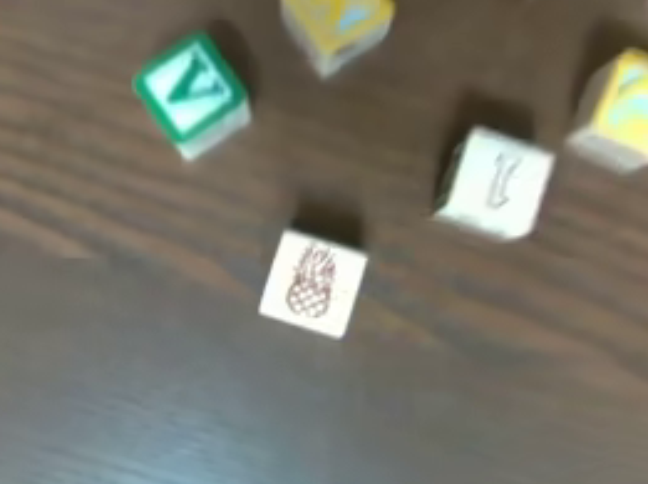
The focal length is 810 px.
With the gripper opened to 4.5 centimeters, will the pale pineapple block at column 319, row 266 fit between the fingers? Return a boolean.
true
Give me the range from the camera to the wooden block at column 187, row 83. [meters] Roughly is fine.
About 0.28 meters.
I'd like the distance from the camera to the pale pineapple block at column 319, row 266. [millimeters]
It's about 277 millimeters away.
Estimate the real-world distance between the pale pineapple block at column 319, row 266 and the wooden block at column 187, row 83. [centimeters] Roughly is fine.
It's about 8 centimeters.
